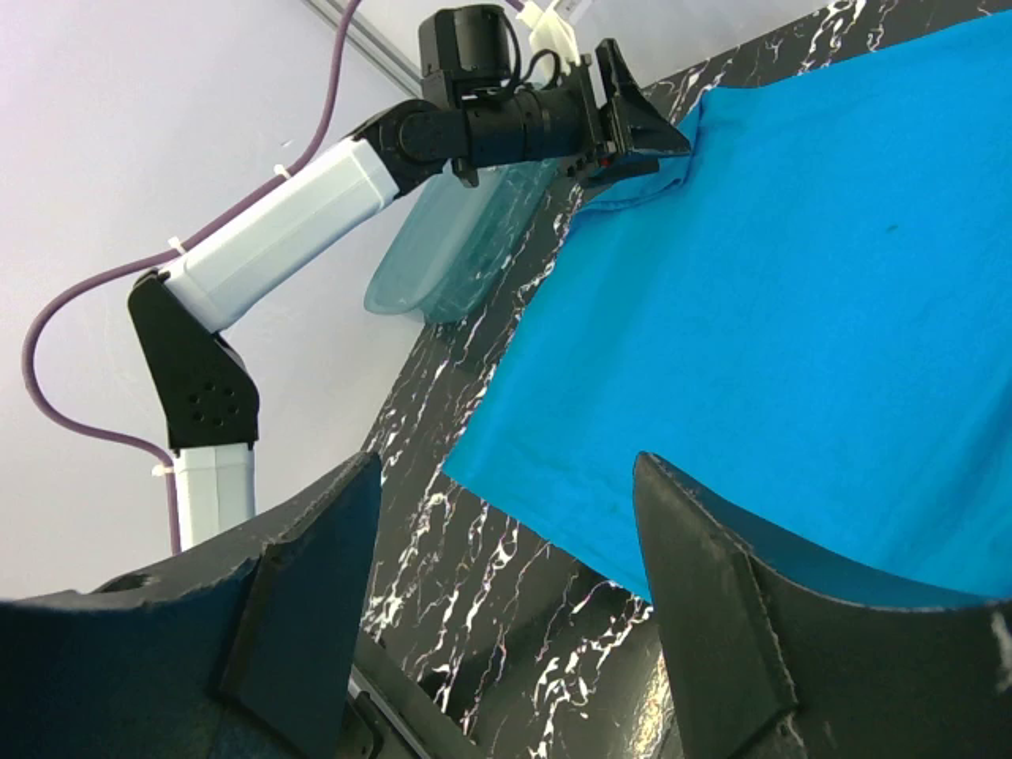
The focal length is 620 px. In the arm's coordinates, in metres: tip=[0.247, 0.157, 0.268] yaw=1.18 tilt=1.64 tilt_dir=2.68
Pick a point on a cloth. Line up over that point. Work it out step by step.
Cloth: pixel (781, 323)
Spot straight below the gripper: (908, 713)
Error right in the picture ≈ 0.028 m, ignoring height (the point only appears left of the landing spot because of the viewpoint)
Error up in the picture ≈ 0.242 m
Picture right, in the arm's axes = (cos(yaw), sin(yaw)) = (cos(1.18), sin(1.18)) = (0.381, 0.925)
Picture up, in the arm's axes = (-sin(yaw), cos(yaw)) = (-0.925, 0.381)
Move = error right × picture right + error up × picture up = 0.028 × (0.381, 0.925) + 0.242 × (-0.925, 0.381) = (-0.213, 0.118) m
New position = tip + move = (0.247, 0.157) + (-0.213, 0.118) = (0.034, 0.275) m
Distance to move = √((-0.213)² + 0.118²) = 0.244 m
Lined up before moving (within 0.02 m)? 0.244 ≥ 0.02, so no
